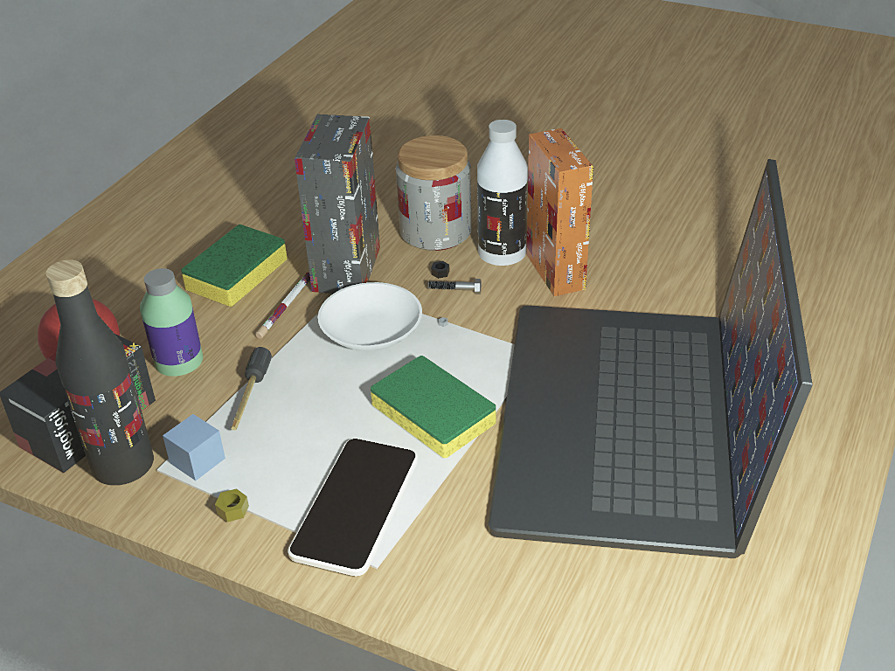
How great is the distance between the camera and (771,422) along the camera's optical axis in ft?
3.005

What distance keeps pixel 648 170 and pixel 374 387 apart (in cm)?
55.8

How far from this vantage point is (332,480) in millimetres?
1051

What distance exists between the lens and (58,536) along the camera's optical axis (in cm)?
214.4

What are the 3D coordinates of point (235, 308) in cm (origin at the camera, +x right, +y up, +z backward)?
(-24.0, 3.0, -127.5)

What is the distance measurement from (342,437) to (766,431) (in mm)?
408

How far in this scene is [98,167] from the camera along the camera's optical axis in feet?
10.502

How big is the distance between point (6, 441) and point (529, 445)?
51.8cm

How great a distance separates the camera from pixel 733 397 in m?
1.076

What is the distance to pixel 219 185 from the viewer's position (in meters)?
1.480

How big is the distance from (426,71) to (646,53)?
34.3cm

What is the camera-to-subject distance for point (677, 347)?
118.2 cm

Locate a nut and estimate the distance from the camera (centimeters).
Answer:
(440, 269), 130.5 centimeters

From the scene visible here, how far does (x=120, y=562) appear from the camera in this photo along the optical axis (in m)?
2.092

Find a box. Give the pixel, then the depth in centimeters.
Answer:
(558,210), 120.2 centimeters

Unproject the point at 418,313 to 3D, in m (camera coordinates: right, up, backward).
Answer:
(-0.032, 0.024, -1.220)

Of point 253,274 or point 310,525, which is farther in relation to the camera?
point 253,274

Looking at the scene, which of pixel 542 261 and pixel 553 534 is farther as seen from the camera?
pixel 542 261

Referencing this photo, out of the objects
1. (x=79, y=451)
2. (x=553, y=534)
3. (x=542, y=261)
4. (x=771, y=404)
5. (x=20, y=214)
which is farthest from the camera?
(x=20, y=214)
